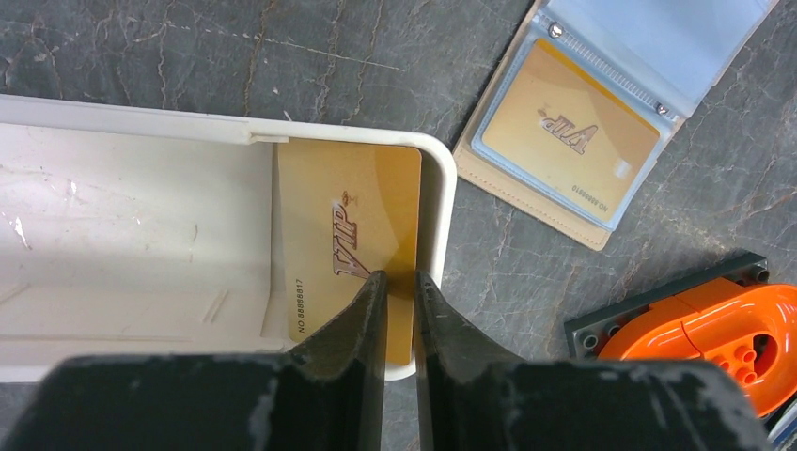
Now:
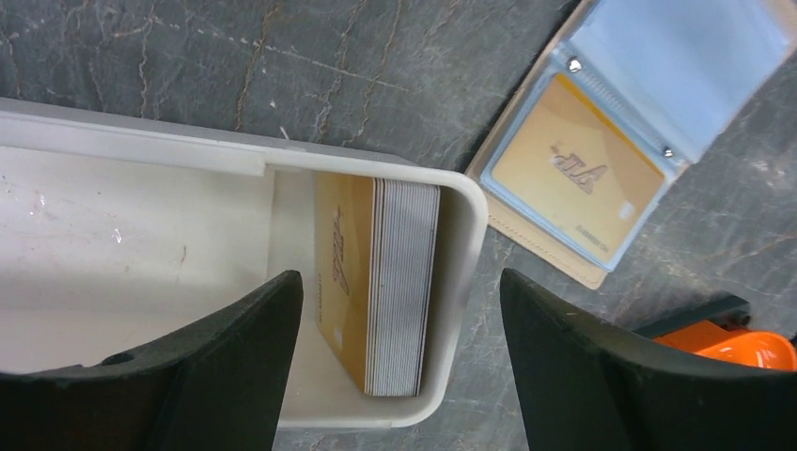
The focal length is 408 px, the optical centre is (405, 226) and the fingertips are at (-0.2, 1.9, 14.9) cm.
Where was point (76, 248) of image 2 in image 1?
[103, 229]
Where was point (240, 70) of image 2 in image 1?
[244, 63]
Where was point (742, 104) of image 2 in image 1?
[734, 54]
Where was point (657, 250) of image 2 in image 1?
[662, 209]
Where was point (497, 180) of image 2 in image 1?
[488, 146]
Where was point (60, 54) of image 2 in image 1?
[93, 61]
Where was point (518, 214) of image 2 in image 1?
[512, 178]
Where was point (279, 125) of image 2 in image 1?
[283, 109]
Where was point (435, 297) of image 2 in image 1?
[424, 260]
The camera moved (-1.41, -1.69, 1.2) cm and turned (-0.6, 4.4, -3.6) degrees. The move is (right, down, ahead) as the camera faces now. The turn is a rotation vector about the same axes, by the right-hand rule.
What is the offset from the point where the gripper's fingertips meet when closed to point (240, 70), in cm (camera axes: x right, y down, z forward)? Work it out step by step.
Match in image 1: (244, 63)
Lens distortion: small
Without the rotation = (244, 63) rotated by (0.6, -4.4, 3.6) degrees = (217, 41)
Parallax in y = 41 - 70 = -29 px
Pixels from centre = 41 - 226 = -185 px
Depth = (focal length * move down - pixels from centre * move ahead) / parallax = (408 * (-1.69) - (-185) * 1.2) / (-29) = (-689.52 - (-222)) / (-29) = -467.52 / (-29) = 16.1 cm
Right of the camera = (x - centre x) * depth / focal length = (240 - 405) * 16.1 / 408 = -6.5 cm
Down from the camera = (y - centre y) * depth / focal length = (70 - 226) * 16.1 / 408 = -6.2 cm
From the fingertips = (right, down, depth) - fingertips = (-6.5, -6.2, 16.1) - (-0.2, 1.9, 14.9) = (-6.3, -8.1, 1.2) cm
Between the fingers? no
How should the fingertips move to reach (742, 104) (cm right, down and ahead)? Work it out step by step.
Match in image 1: (734, 54)
Lens distortion: small
Without the rotation = (734, 54) rotated by (0.6, -4.4, 3.6) degrees = (696, 78)
Parallax in x = 696 - 742 = -46 px
Pixels from centre = 696 - 405 = 291 px
Depth = (focal length * move right - pixels from centre * move ahead) / parallax = (408 * (-1.41) - 291 * 1.2) / (-46) = (-575.28 - 349.2) / (-46) = -924.48 / (-46) = 20.1 cm
Right of the camera ≈ 16.9 cm
Down from the camera ≈ -6.1 cm
From the fingertips = (right, down, depth) - fingertips = (16.9, -6.1, 20.1) - (-0.2, 1.9, 14.9) = (17.1, -8.0, 5.2) cm
Between the fingers? no
